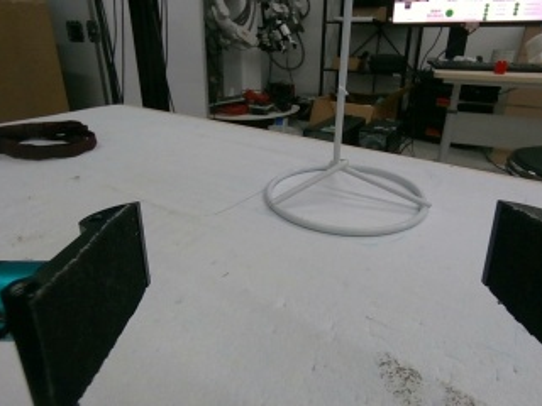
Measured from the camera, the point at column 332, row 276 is 0.217 m away.
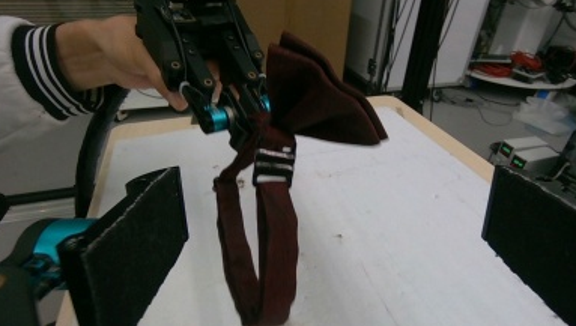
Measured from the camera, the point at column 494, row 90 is 2.732 m away.
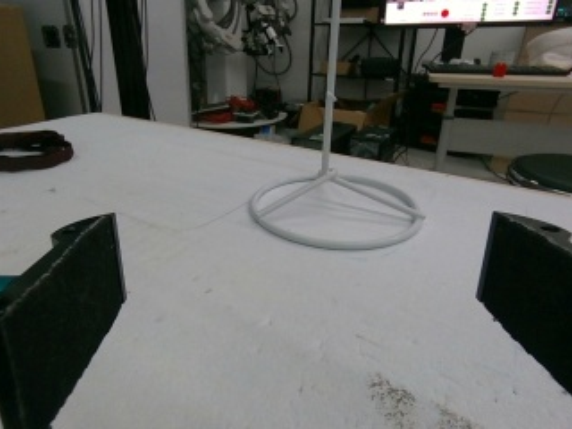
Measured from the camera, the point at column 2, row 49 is 1.678 m away.
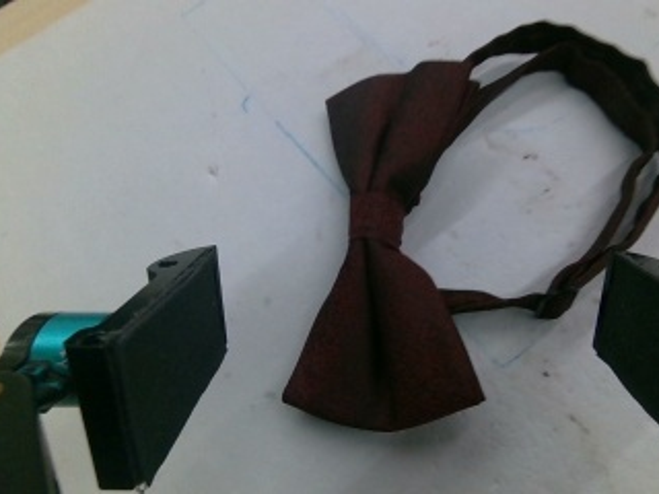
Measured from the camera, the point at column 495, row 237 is 0.147 m away.
